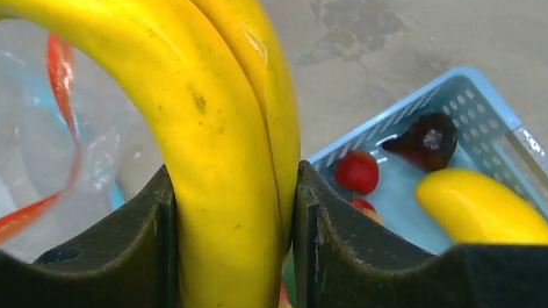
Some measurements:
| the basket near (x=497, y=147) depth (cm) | 37.5 |
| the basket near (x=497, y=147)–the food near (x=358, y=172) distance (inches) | 4.5 |
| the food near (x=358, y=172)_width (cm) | 3.8 |
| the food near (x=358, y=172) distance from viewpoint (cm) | 39.5 |
